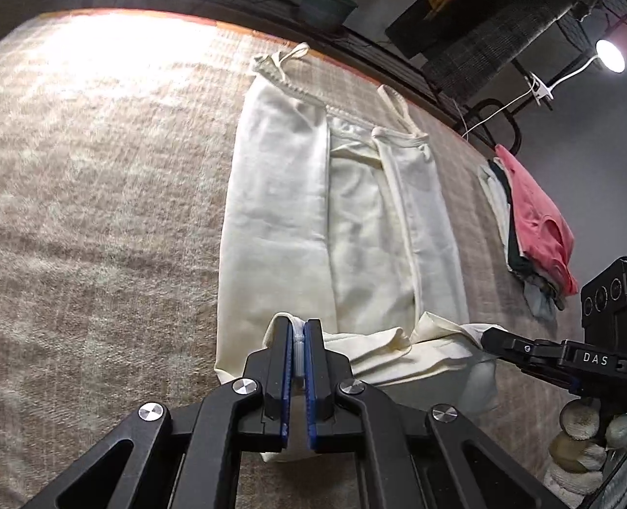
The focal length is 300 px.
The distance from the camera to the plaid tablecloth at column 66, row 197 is 0.139 m.
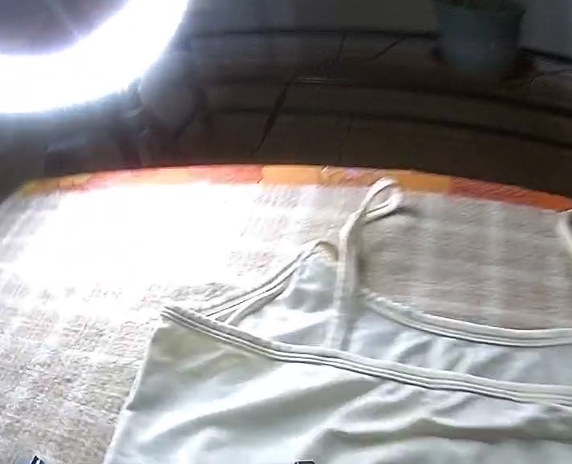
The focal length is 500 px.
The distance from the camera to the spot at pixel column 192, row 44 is 0.998 m.
